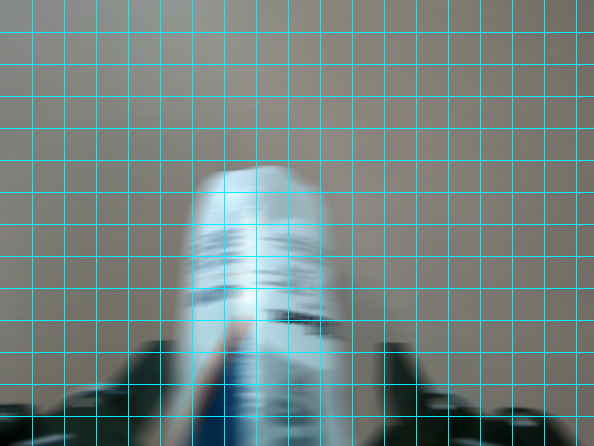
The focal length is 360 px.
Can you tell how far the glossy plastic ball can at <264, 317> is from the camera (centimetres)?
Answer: 13.6cm
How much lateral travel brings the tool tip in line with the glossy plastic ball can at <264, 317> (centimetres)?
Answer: 0.3cm to the left
